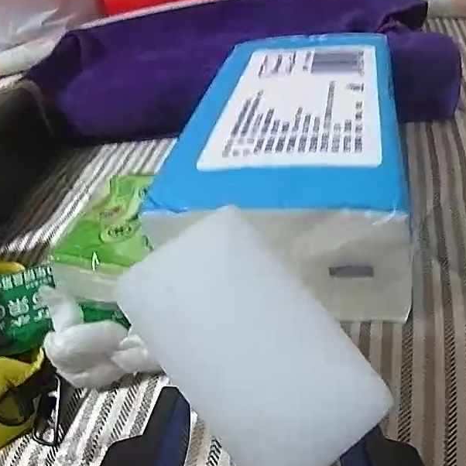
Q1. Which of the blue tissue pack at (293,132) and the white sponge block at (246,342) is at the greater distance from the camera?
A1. blue tissue pack

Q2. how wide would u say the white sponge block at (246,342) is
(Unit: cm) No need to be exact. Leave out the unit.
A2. 3

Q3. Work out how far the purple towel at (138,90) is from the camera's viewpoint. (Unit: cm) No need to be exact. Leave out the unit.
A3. 29

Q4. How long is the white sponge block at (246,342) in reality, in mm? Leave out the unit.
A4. 56

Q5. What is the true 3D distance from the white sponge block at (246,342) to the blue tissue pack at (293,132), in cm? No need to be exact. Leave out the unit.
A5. 10

